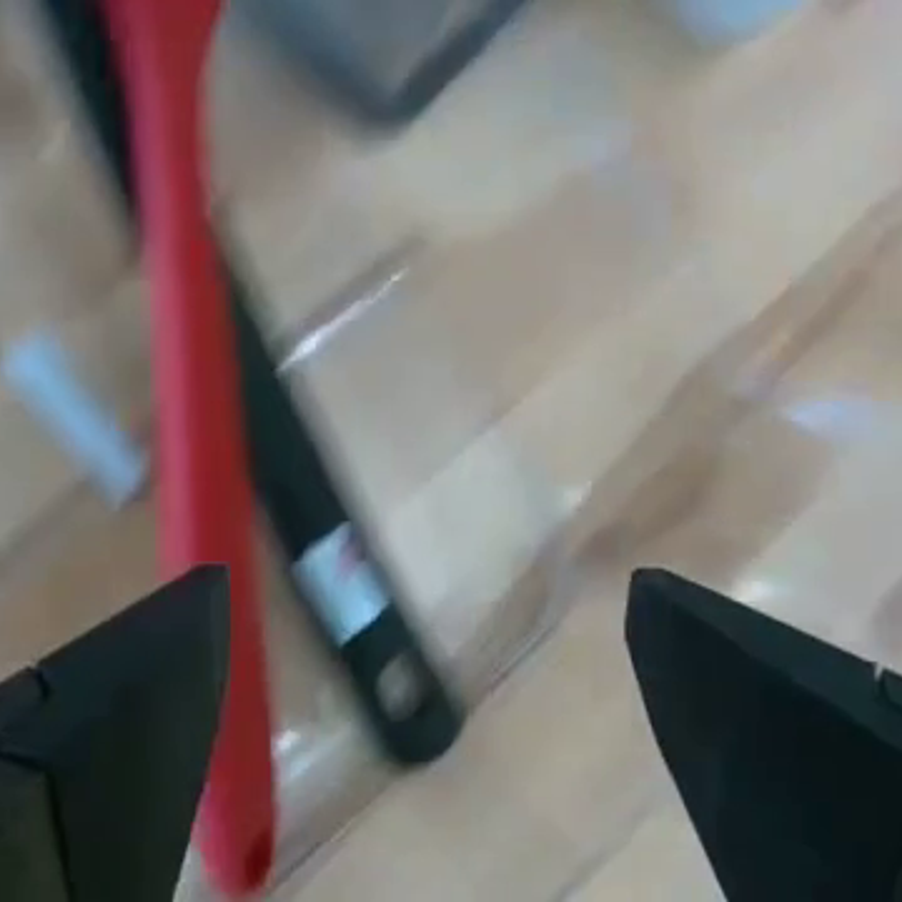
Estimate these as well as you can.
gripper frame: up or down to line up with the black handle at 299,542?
down
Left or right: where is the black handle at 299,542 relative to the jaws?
left
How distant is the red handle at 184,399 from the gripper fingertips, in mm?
76 mm
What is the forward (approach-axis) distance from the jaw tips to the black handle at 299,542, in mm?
72 mm
